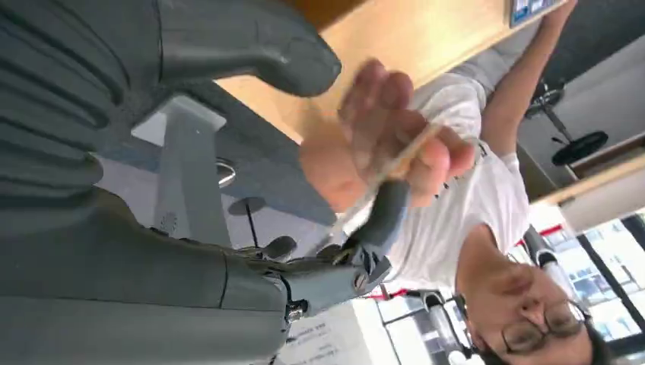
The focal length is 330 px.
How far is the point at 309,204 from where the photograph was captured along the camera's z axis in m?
2.943

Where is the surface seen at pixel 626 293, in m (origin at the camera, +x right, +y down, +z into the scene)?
(3.374, 1.220, 3.633)

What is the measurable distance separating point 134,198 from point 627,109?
10.793ft

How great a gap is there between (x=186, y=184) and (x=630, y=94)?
290.8 centimetres

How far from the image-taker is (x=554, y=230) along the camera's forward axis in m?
3.167

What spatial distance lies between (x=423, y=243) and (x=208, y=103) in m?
1.165

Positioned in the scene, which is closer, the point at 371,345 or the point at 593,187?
the point at 593,187

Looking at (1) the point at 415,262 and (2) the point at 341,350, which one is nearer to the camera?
(1) the point at 415,262

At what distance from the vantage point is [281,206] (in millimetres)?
2761

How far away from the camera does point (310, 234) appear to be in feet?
12.497

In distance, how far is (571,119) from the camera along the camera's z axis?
7.776 ft

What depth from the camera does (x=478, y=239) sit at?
68.1cm

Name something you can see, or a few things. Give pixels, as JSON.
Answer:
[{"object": "card", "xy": [389, 169]}]

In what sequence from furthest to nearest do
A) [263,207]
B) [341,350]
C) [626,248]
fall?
[341,350] → [626,248] → [263,207]

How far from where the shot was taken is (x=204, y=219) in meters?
1.244

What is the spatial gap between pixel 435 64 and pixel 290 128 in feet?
0.814

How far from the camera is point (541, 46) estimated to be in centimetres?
77.7

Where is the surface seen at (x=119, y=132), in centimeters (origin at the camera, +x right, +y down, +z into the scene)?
(-89.6, -22.8, 144.1)
